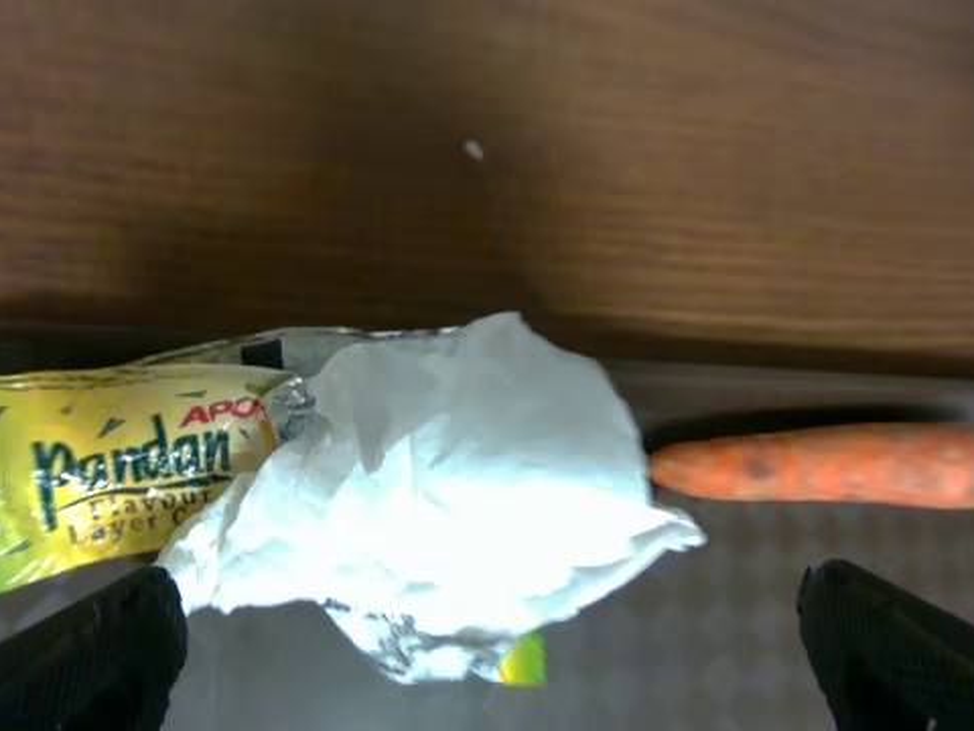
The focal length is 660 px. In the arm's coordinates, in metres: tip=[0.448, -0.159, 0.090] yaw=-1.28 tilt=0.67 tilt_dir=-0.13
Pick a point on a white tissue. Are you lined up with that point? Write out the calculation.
White tissue: at (449, 514)
Spot straight below the gripper: (403, 548)
Gap right in the picture ≈ 0.010 m
Gap up in the picture ≈ 0.008 m
Picture right, in the arm's axes = (cos(yaw), sin(yaw)) = (cos(-1.28), sin(-1.28)) = (0.287, -0.958)
Picture up, in the arm's axes = (-sin(yaw), cos(yaw)) = (0.958, 0.287)
Move = gap right × picture right + gap up × picture up = 0.010 × (0.287, -0.958) + 0.008 × (0.958, 0.287) = (0.011, -0.007) m
Goal = tip + move = (0.448, -0.159) + (0.011, -0.007) = (0.459, -0.166) m
Length of the move = √(0.011² + (-0.007)²) = 0.013 m
Lined up (within 0.02 m)? 0.013 < 0.02, so yes
